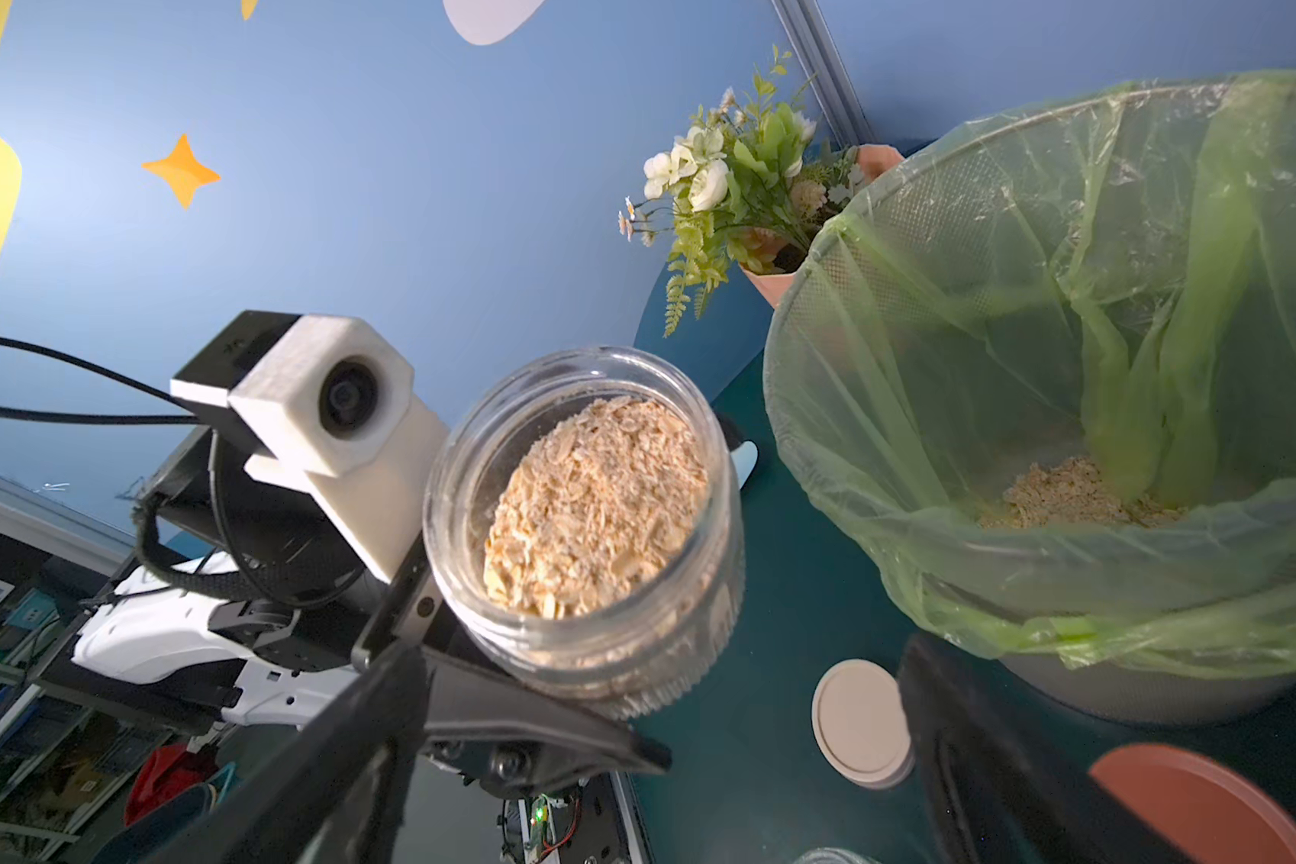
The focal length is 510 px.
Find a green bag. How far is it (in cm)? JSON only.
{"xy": [1107, 265], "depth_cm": 31.1}
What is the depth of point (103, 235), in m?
0.506
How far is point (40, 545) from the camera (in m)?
0.602
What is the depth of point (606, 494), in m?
0.145
